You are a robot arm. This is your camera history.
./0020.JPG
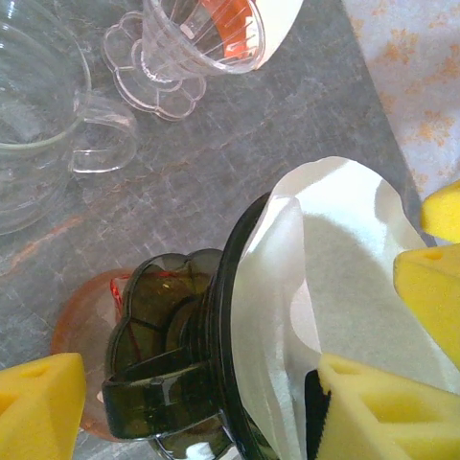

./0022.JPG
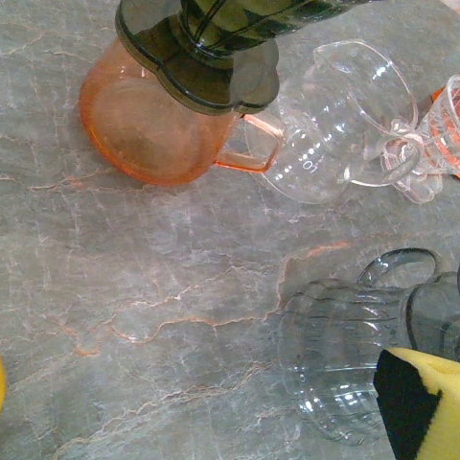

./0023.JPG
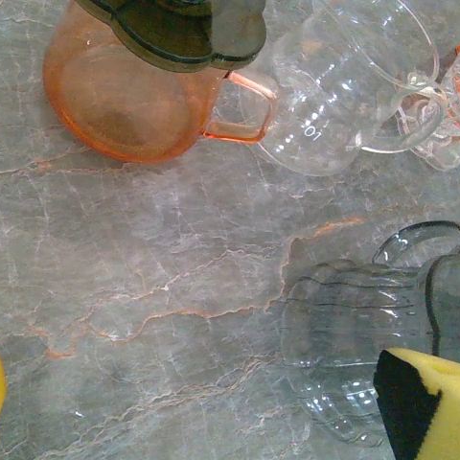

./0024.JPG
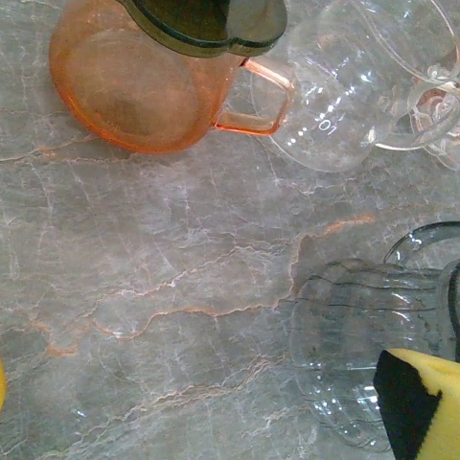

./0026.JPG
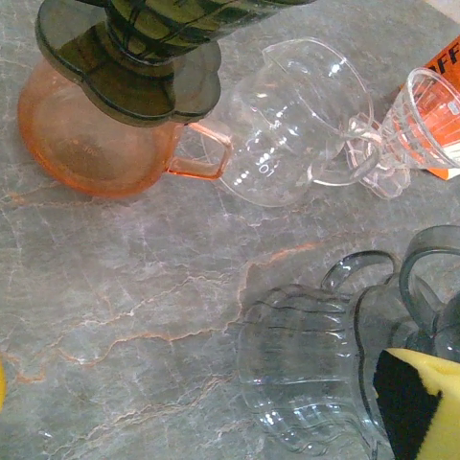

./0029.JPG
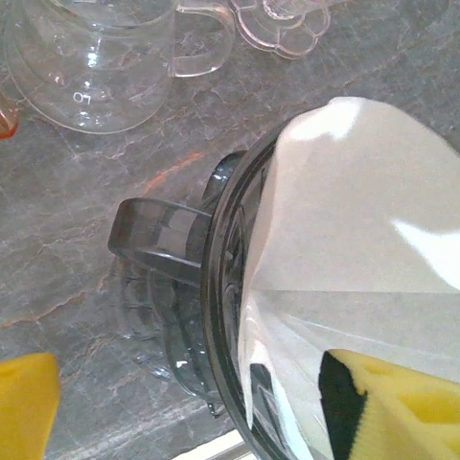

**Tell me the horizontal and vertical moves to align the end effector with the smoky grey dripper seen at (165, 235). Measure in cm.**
left by 0.6, up by 3.1

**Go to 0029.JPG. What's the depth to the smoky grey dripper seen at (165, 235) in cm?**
9.1

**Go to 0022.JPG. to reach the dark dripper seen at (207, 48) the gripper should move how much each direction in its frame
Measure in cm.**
right by 0.9, up by 7.2, forward by 13.5

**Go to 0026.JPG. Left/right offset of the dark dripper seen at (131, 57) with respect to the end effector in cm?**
left by 2.6

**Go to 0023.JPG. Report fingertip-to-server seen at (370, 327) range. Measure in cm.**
12.7

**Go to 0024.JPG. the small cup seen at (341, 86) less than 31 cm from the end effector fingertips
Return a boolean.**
true

